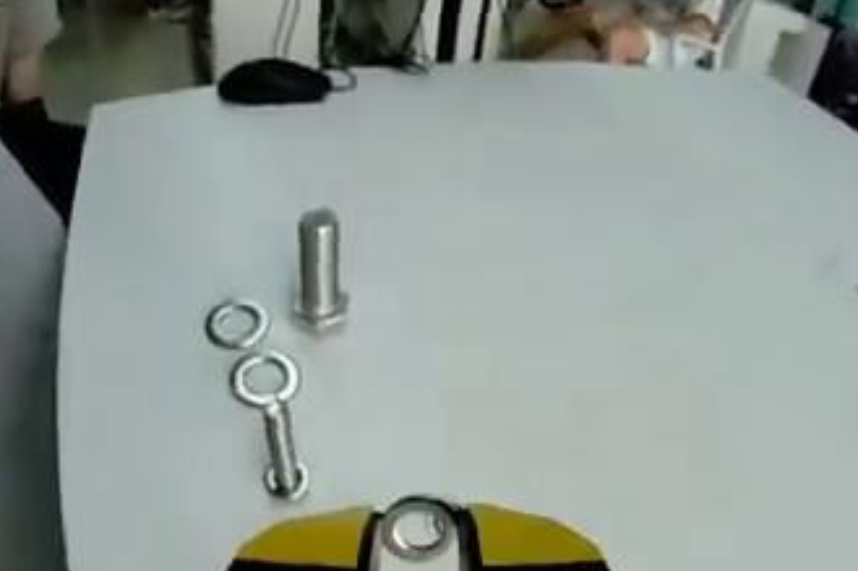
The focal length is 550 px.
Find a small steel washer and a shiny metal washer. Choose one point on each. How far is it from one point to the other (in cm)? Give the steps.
Small steel washer: at (228, 308), depth ≈ 29.9 cm
Shiny metal washer: at (256, 361), depth ≈ 27.3 cm
Difference across the image ≈ 3.4 cm
Depth difference = 29.9 - 27.3 = 2.6 cm
Total distance = √(difference across the image² + depth difference²) = √(3.4² + 2.6²) = 4.3 cm
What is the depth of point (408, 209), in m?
0.39
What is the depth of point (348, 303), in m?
0.30
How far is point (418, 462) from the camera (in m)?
0.24
